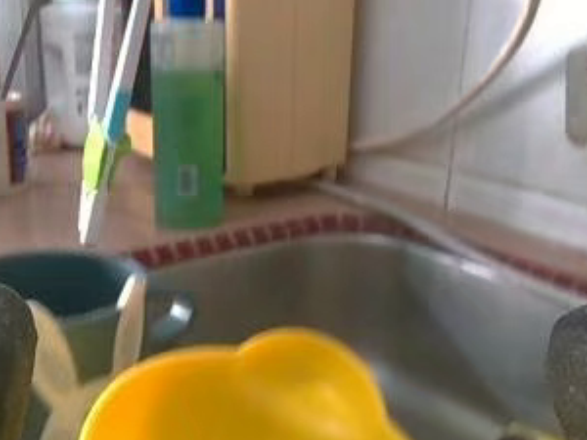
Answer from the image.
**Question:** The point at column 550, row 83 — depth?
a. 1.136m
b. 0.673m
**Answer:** b

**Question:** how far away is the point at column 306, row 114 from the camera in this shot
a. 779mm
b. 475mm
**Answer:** a

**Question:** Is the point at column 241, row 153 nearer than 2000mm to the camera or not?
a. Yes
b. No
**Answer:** a

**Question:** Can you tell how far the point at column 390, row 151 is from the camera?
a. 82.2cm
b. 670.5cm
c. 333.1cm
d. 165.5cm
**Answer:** a

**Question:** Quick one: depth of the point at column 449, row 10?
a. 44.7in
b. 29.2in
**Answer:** b

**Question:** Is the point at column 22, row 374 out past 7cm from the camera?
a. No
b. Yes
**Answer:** b

